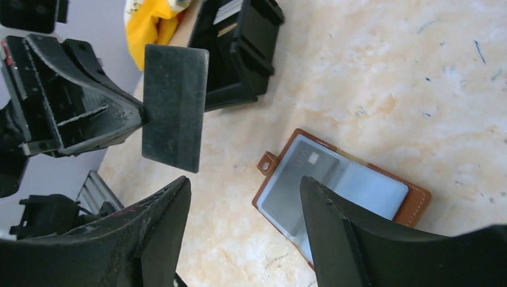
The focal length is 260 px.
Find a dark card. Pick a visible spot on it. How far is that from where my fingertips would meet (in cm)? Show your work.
Where the fingertips would meet: at (246, 181), depth ≈ 14.9 cm
Dark card: at (174, 107), depth ≈ 18.3 cm
Ahead = object depth - fingertip depth = 18.3 - 14.9 = 3.4 cm
Right of the fingertips ≈ -5.2 cm
Down from the fingertips ≈ -4.7 cm
Distance = √(ahead² + right² + down²) = √(3.4² + (-5.2)² + (-4.7)²) = 7.8 cm
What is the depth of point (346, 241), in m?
0.081
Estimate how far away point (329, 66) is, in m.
0.303
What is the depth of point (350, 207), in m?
0.096
